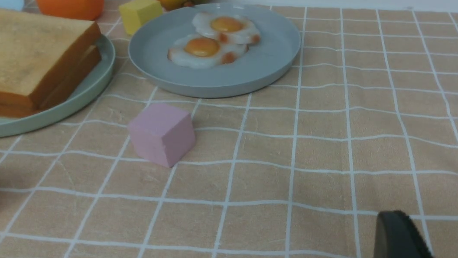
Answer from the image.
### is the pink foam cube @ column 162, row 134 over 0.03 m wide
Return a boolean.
true

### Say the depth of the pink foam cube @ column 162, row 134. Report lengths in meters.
0.296

